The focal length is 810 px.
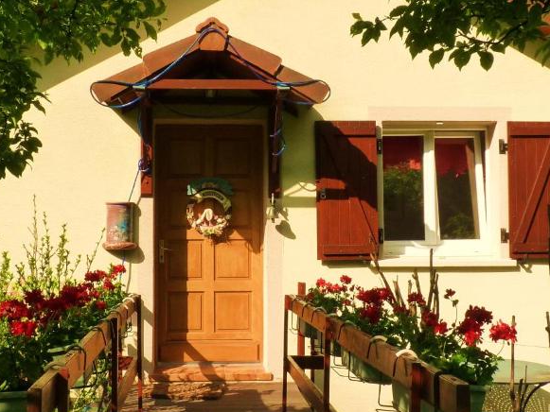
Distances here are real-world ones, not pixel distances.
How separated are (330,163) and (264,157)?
62cm

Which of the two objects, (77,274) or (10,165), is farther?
(77,274)

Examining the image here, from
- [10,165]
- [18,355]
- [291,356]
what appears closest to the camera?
[18,355]

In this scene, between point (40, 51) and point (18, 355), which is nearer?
point (18, 355)

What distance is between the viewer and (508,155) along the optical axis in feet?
23.4

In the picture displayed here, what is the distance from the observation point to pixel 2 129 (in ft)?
15.3

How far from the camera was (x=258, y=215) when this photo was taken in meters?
7.17

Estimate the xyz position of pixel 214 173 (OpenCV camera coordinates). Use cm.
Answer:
(-54, -29, 716)

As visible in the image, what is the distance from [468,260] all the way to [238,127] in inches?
92.0

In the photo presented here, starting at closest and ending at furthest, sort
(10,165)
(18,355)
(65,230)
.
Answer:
(18,355) < (10,165) < (65,230)

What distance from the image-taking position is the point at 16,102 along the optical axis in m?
4.57

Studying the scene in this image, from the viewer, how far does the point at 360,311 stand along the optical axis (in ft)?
13.6

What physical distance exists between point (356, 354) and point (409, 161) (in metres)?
4.01

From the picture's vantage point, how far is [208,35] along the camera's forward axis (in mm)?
6183

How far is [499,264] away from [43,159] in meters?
4.00

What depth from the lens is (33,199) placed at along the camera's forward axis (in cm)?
669

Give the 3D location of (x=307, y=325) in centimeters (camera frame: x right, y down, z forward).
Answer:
(22, 82, 553)

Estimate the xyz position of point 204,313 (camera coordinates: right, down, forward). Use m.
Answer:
(-0.61, 0.94, 7.08)

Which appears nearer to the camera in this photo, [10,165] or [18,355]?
[18,355]

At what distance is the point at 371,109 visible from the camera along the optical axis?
23.3 feet

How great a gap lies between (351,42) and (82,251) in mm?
2942

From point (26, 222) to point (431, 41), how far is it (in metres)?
4.24

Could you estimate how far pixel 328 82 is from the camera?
708 cm
